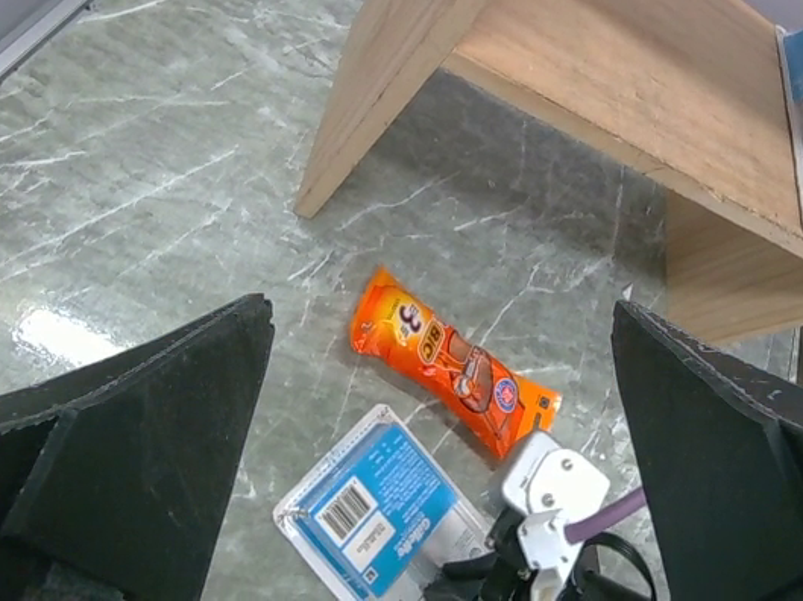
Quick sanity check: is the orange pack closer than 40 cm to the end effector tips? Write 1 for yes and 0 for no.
1

